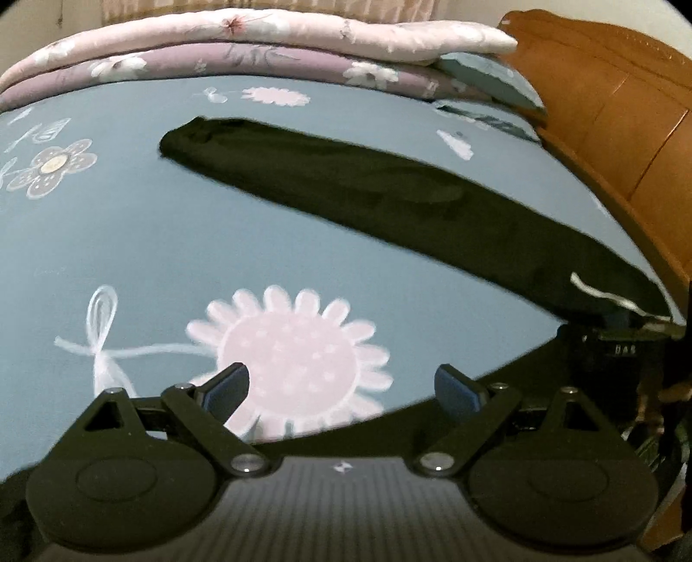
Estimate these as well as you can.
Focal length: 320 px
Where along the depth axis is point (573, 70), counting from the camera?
I'd estimate 0.700 m.

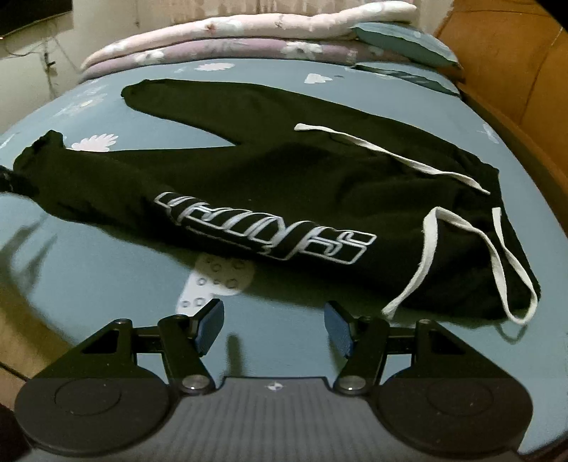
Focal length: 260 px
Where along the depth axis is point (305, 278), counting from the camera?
I'd estimate 0.200 m.

